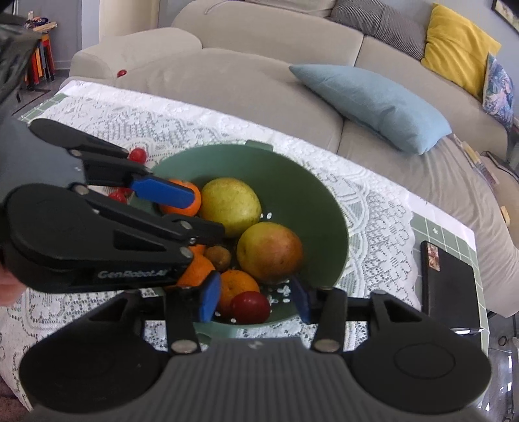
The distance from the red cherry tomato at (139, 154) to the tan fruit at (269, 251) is 24cm.
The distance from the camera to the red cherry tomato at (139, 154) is 32cm.
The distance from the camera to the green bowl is 27cm.
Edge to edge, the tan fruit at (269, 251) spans 6cm.
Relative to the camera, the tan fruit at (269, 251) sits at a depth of 21cm.
